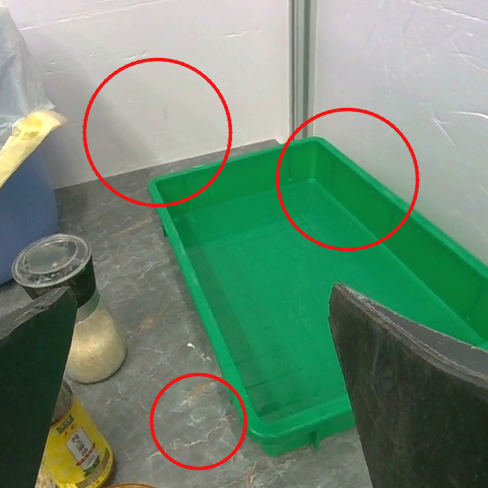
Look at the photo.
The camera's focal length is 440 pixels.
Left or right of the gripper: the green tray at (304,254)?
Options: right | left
right
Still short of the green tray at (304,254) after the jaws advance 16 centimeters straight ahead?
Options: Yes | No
Yes
